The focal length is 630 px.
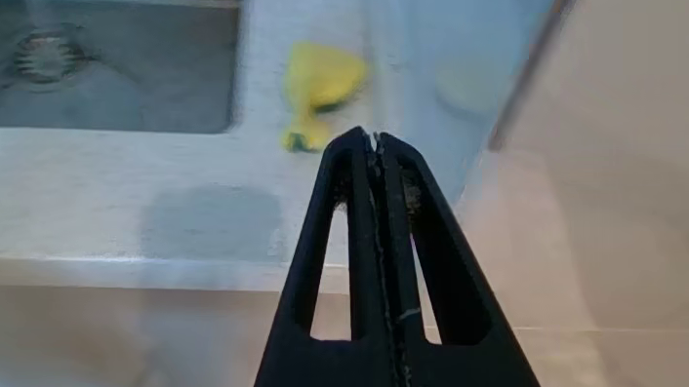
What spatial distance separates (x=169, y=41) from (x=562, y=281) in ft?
1.863

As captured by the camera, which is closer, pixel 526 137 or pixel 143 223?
pixel 526 137

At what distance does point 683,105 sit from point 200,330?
14.56 inches

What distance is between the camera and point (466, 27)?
0.978ft

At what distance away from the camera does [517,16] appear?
233 millimetres

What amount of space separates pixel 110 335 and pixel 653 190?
405 mm

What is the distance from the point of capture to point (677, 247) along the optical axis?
0.352m

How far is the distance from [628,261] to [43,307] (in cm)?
39.8

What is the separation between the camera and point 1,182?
0.406m

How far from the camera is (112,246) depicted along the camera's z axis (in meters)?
0.392

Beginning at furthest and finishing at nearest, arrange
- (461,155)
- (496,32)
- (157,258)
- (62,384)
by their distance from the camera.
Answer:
(62,384) > (157,258) > (461,155) > (496,32)

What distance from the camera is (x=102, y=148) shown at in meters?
0.429

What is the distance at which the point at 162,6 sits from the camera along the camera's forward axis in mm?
792

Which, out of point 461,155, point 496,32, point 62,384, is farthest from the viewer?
point 62,384

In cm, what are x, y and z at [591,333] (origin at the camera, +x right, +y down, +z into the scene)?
(17.3, 9.9, 45.6)

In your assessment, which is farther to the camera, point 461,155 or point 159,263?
point 159,263

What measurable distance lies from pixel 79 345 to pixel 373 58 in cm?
34.1

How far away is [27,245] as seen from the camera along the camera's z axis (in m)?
0.385

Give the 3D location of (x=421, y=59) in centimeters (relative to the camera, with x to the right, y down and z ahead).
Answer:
(4.6, -8.3, 39.4)

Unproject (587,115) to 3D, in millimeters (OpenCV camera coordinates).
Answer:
(95, -31, 254)

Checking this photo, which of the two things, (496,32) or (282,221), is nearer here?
(496,32)

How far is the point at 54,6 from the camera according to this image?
77.4cm

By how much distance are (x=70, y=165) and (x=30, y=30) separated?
16.82 inches
